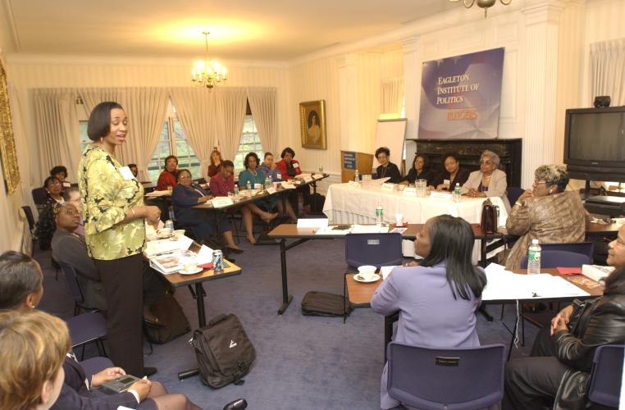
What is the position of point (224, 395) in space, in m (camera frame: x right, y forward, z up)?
(-0.59, 3.11, -1.27)

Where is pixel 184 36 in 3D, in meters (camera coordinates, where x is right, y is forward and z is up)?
(-2.08, 7.64, 2.75)

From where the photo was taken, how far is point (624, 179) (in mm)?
5453

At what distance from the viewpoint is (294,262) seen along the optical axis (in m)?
5.94

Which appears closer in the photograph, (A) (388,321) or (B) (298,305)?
(A) (388,321)

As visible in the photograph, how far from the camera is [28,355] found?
4.06ft

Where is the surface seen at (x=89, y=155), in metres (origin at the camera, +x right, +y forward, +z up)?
(-1.24, 2.60, 0.28)

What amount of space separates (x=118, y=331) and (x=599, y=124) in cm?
563

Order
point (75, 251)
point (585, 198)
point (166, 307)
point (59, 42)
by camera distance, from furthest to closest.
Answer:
1. point (59, 42)
2. point (585, 198)
3. point (166, 307)
4. point (75, 251)

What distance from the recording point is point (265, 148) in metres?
11.2

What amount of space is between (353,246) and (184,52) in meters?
6.86

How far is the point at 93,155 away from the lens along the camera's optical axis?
2.59 metres

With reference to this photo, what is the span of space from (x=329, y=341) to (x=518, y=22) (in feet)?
16.6

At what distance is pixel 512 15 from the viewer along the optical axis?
6.32 meters

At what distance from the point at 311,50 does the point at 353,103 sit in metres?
1.56

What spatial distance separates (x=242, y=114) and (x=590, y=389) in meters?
9.70

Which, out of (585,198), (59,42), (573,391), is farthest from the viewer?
(59,42)

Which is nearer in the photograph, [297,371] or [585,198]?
[297,371]

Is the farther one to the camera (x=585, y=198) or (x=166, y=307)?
(x=585, y=198)

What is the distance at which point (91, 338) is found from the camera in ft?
9.53

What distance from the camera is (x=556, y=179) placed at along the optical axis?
3.69 m

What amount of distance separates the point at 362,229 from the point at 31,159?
744cm

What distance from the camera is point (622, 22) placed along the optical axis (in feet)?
19.1
